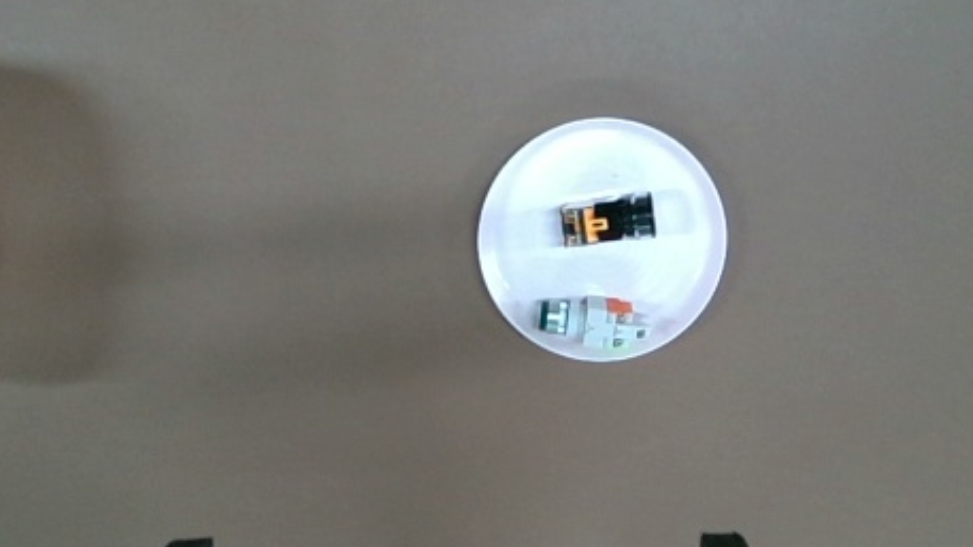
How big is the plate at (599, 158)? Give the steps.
Real size ~ 18.5 cm
Edge pixels: (515, 327), (688, 154)
Size in pixels = sqrt((688 - 515)**2 + (327 - 154)**2) = 245 px
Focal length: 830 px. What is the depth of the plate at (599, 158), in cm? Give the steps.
Depth = focal length * real size / size in pixels = 830 * 18.5 / 245 = 62.7 cm
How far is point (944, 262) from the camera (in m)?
0.624
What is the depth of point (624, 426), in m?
0.662
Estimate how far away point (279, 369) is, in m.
0.667
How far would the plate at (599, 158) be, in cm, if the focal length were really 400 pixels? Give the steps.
Depth = focal length * real size / size in pixels = 400 * 18.5 / 245 = 30.2 cm
